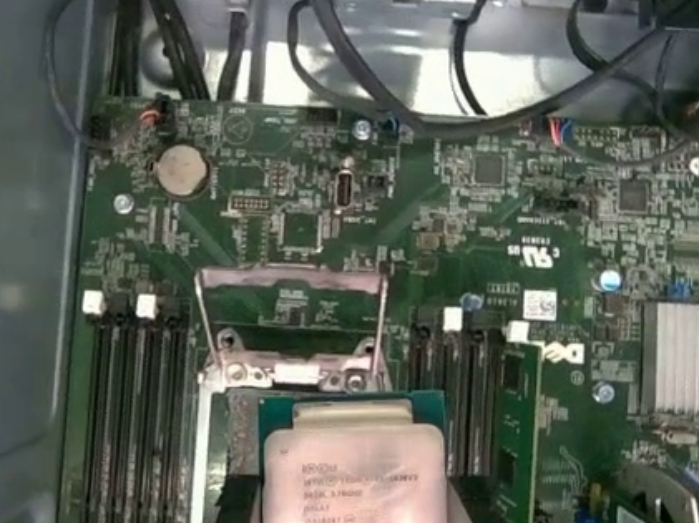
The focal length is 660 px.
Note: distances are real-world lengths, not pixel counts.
Input: Any idea how far the spot at pixel (60, 455) is from the spot at pixel (540, 233)? Tell me briefly.
Output: Approximately 0.211 m.
Input: Please report the distance between the lens and the spot at pixel (156, 219). Tell me briefly.
Output: 0.261 m.
Input: Not the pixel distance, the real one: how far is the spot at pixel (165, 219) from the spot at pixel (321, 205)? Tell me briefly.
Output: Just about 0.063 m.
Input: What's the distance to the spot at pixel (165, 219) from the camera position? Tell me briefly.
Output: 0.262 m, roughly.
Input: Say the depth of the spot at pixel (321, 205). Tell me briefly.
Output: It's roughly 0.264 m from the lens.
